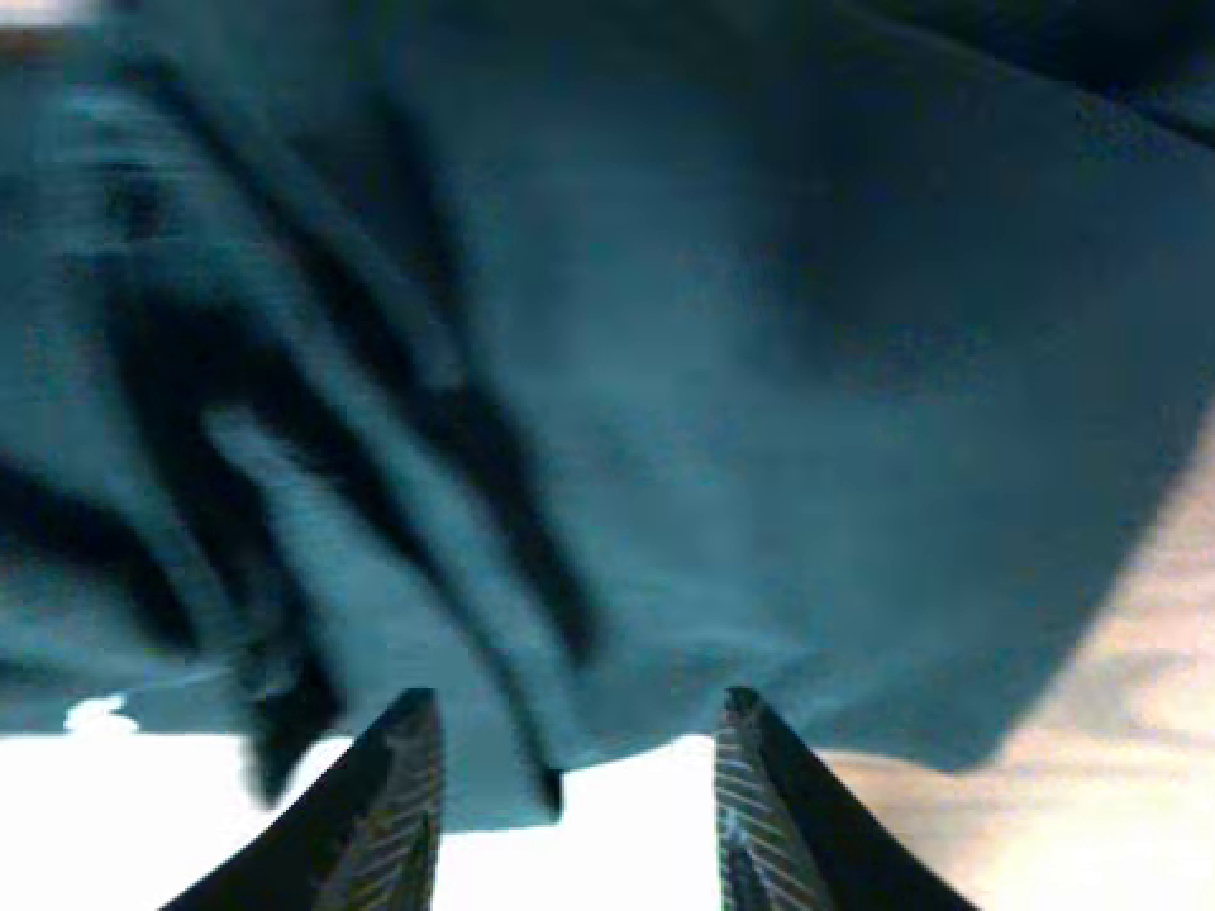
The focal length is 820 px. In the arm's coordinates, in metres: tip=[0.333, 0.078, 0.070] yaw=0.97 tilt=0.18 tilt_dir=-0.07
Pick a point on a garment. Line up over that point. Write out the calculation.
Garment: at (575, 363)
Where the gripper would land: (548, 408)
Error right in the image ≈ 0.005 m
Error up in the image ≈ 0.011 m
Image right, in the arm's axes = (cos(yaw), sin(yaw)) = (cos(0.97), sin(0.97)) = (0.565, 0.825)
Image up, in the arm's axes = (-sin(yaw), cos(yaw)) = (-0.825, 0.565)
Move = error right × image right + error up × image up = 0.005 × (0.565, 0.825) + 0.011 × (-0.825, 0.565) = (-0.006, 0.010) m
Goal = tip + move = (0.333, 0.078) + (-0.006, 0.010) = (0.327, 0.088) m
Distance to move = √((-0.006)² + 0.010²) = 0.012 m
Lined up before moving (within 0.02 m)? 0.012 < 0.02, so yes
